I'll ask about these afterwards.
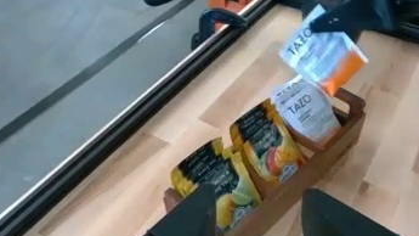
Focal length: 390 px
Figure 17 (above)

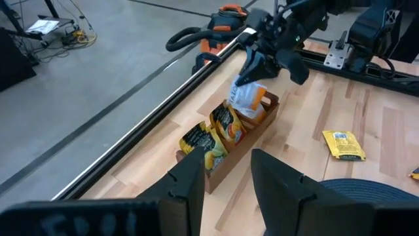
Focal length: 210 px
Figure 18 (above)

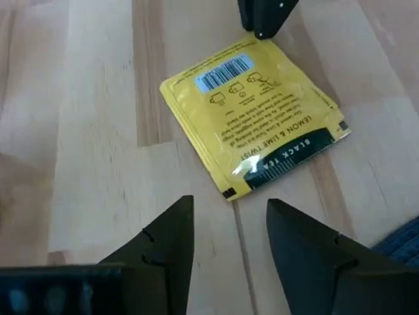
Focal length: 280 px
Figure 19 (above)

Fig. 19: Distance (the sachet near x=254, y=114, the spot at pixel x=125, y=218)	0.075 m
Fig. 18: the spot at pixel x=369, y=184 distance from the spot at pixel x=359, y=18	0.409 m
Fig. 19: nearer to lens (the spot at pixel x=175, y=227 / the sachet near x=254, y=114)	The spot at pixel x=175, y=227
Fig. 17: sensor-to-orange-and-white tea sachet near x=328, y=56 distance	0.403 m
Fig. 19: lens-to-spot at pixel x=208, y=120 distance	0.134 m
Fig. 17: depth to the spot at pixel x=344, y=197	0.425 m
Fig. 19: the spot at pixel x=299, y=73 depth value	0.137 m
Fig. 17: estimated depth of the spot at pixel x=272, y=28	0.685 m
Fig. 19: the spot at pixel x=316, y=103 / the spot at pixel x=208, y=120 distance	0.050 m
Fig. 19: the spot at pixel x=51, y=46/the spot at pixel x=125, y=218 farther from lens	The spot at pixel x=51, y=46
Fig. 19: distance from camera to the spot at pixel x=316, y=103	0.129 m
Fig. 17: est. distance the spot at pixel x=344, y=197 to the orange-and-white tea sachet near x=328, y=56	0.155 m
